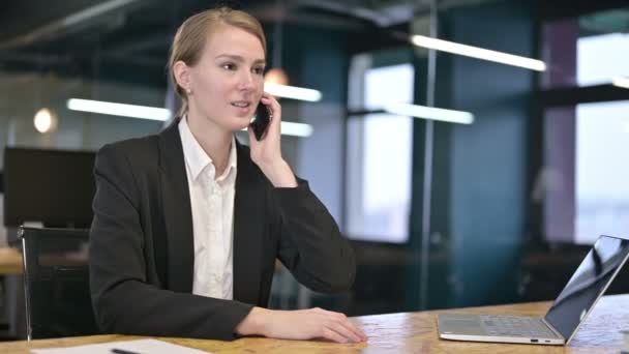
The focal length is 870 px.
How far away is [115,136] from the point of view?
612cm

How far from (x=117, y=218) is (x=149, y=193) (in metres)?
0.11

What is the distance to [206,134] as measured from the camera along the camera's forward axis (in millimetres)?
2168

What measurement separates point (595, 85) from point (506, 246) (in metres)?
1.09

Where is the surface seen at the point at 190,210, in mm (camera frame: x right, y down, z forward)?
(-279, 76, 1967)

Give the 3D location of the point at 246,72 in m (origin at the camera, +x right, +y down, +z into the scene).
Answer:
(-0.17, -0.25, 2.13)

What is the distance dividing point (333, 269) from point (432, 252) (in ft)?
11.8

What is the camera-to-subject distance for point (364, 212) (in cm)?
584

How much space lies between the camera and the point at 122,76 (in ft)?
20.4

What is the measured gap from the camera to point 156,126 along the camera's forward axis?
247 inches

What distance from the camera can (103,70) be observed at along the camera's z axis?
20.2ft

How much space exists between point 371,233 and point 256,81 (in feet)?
12.3

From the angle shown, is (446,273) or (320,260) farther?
(446,273)

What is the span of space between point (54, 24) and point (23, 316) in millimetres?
2509

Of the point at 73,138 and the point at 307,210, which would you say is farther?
the point at 73,138

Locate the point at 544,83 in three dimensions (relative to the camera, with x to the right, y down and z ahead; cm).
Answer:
(133, -54, 504)

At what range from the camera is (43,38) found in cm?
604

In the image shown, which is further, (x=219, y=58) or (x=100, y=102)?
(x=100, y=102)

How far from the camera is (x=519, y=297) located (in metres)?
5.14

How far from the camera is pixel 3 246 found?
4.48 m

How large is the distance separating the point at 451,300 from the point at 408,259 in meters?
0.39
